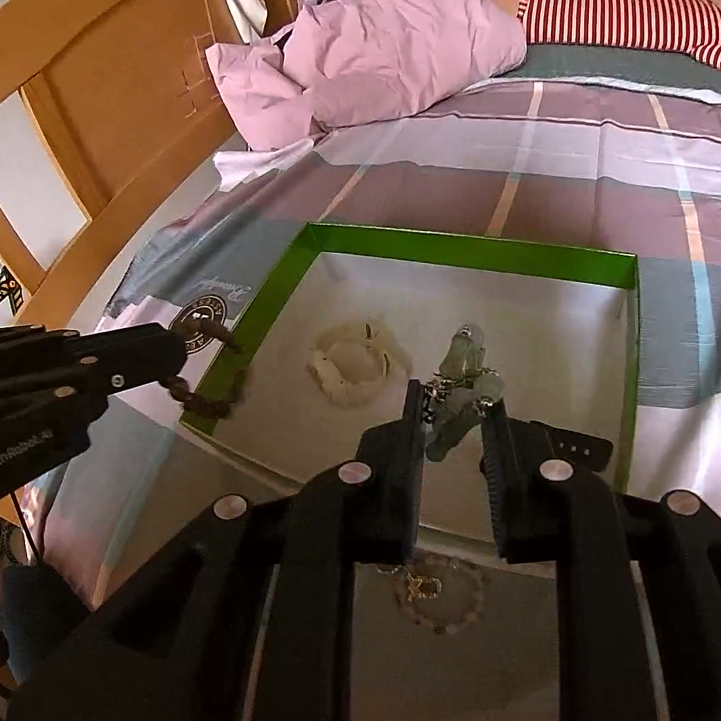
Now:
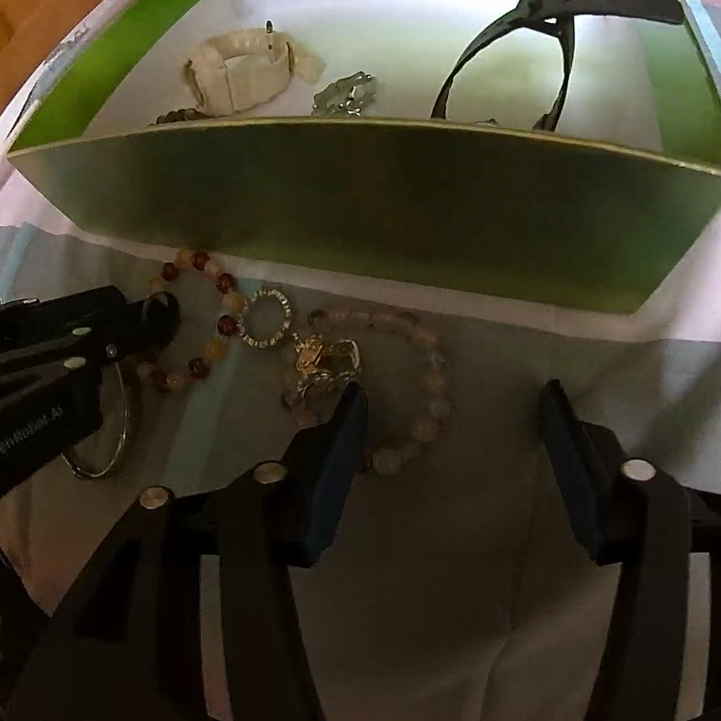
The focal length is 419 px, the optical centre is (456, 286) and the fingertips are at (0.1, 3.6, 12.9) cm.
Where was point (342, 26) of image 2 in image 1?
[421, 320]
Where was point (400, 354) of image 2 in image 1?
[462, 584]
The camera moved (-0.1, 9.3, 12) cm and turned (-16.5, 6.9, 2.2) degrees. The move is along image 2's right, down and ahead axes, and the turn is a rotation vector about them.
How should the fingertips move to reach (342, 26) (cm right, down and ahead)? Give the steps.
In image 1: (421, 320)
Lens distortion: too large to triangulate
Estimated depth ≈ 21.3 cm
Right of the camera ≈ -6.9 cm
Down from the camera ≈ -15.9 cm
From the fingertips = (right, down, depth) - fingertips = (-6.9, -15.9, 21.3) - (0.1, 3.6, 12.9) = (-7.0, -19.5, 8.4) cm
Would the fingertips close on that exact spot? no
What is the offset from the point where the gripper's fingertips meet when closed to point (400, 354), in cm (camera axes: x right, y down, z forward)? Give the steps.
In image 1: (462, 584)
Lens distortion: too large to triangulate
Estimated depth ≈ 12.8 cm
Right of the camera = (x - centre x) * depth / focal length = (400 - 456) * 12.8 / 419 = -1.7 cm
Down from the camera = (y - centre y) * depth / focal length = (354 - 286) * 12.8 / 419 = 2.1 cm
From the fingertips = (right, down, depth) - fingertips = (-1.7, 2.1, 12.8) - (0.1, 3.6, 12.9) = (-1.8, -1.5, -0.1) cm
Would the fingertips close on that exact spot? maybe
